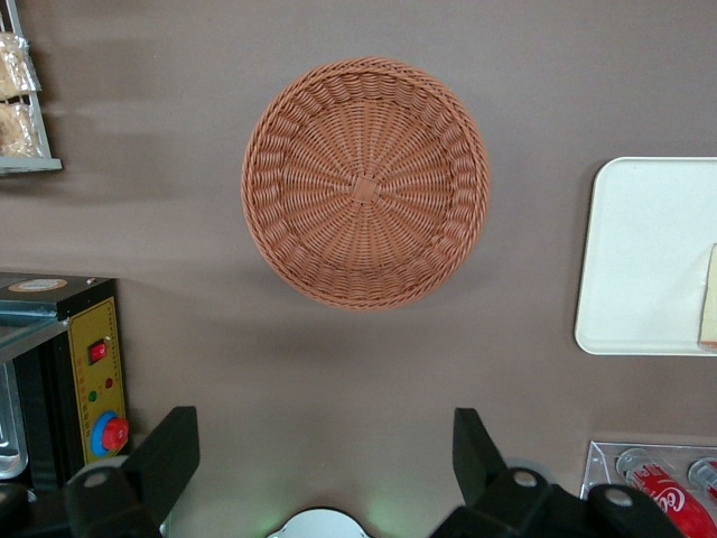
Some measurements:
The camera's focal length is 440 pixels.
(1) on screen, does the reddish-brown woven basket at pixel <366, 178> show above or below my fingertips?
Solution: above
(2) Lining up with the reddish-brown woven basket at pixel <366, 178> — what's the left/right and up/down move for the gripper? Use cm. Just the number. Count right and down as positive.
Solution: 2.1, -10.7
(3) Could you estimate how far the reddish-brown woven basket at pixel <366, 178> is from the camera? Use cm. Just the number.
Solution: 54.6
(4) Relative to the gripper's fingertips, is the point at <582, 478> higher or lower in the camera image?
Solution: lower
